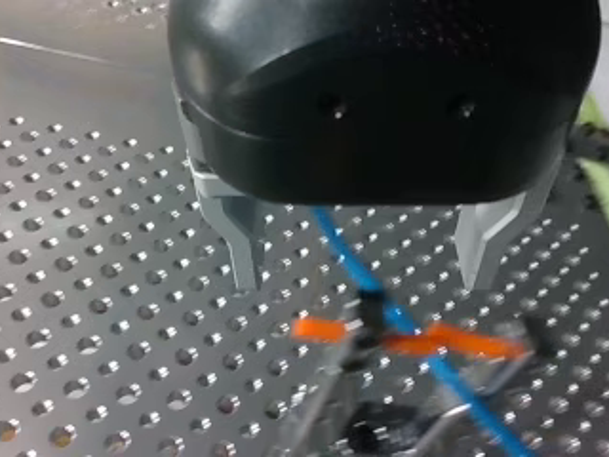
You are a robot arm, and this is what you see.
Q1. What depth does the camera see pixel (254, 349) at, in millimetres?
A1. around 266mm

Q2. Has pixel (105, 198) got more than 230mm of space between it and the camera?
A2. yes

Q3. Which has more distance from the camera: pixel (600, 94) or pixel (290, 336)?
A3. pixel (600, 94)

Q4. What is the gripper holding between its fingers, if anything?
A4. Nothing; it appears open and empty

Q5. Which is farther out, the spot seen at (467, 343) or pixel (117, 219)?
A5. pixel (117, 219)

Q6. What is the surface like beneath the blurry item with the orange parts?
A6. A metal surface full of holes

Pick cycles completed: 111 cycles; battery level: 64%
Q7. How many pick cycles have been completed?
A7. 111 pick cycles have been completed.

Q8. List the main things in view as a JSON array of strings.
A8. ["black gripper body with two grey fingers", "perforated metal surface", "blue cable or tube", "orange strip-like parts", "blurry grey and black item", "light green item at the right edge"]

